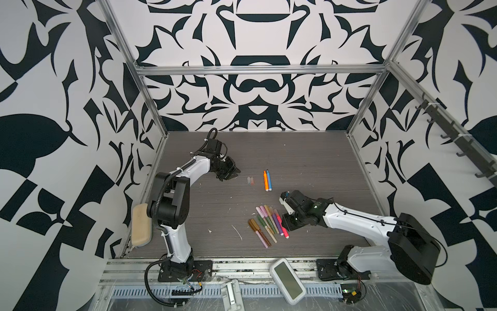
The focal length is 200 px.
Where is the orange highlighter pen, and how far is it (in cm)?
(266, 181), 99.2 cm
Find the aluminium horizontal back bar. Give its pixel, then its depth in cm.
(137, 68), 92.8 cm
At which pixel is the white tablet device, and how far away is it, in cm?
(288, 282), 69.0 cm
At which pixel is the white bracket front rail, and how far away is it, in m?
(232, 300), 0.675 m
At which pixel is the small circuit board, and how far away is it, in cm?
(351, 292), 71.4 cm
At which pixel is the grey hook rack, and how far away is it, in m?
(469, 148), 0.561 m
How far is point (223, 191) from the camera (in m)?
0.974
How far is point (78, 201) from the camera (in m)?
0.641
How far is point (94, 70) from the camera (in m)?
0.715
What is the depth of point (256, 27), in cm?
82.5
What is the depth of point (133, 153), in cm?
95.9
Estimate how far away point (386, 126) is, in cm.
96.1
